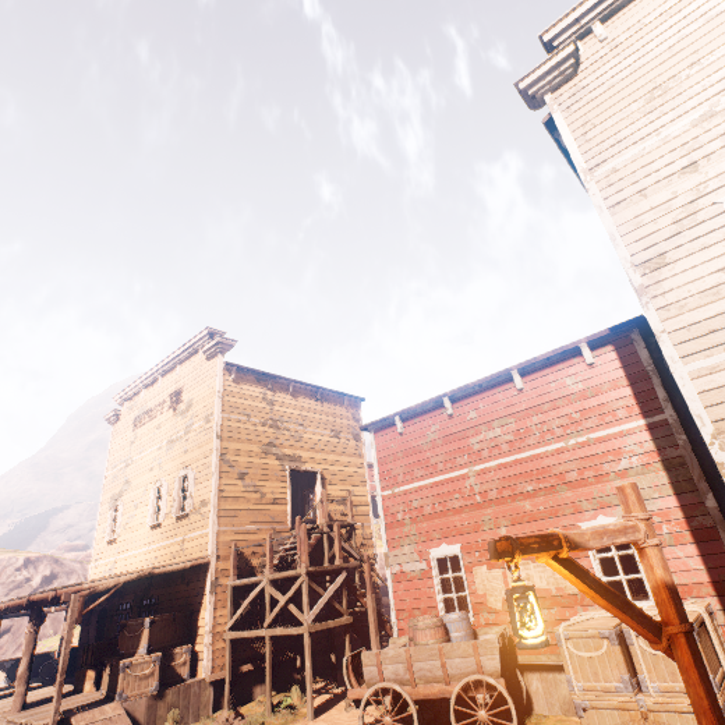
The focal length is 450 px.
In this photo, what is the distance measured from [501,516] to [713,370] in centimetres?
608

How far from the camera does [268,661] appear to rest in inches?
512

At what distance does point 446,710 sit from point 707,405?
9013 millimetres

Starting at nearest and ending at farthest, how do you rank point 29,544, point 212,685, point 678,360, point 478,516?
point 678,360 < point 478,516 < point 212,685 < point 29,544

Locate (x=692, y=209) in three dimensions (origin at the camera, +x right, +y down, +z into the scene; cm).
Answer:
(528, -245, 675)

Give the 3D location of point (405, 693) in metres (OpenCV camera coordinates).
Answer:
(0.81, 6.11, 8.61)

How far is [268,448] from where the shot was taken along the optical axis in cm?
1827

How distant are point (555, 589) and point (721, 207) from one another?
7987 mm

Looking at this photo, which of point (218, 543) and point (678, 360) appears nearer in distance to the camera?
point (678, 360)

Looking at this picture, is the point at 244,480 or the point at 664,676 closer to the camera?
the point at 664,676

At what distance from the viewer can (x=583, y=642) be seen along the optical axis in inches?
286

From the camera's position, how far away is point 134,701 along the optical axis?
1240 centimetres

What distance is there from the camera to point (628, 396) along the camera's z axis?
9424 millimetres

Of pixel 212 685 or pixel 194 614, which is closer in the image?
pixel 212 685

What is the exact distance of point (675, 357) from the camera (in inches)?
255

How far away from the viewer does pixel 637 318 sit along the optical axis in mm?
9390

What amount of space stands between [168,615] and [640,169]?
16602 millimetres

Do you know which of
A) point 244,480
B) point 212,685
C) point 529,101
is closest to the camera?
point 529,101

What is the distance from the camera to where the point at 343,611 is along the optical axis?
1341cm

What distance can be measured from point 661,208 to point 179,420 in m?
18.1

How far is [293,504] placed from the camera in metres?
25.0

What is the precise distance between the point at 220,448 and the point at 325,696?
330 inches

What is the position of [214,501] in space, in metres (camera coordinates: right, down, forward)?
(-5.04, 4.70, 15.85)
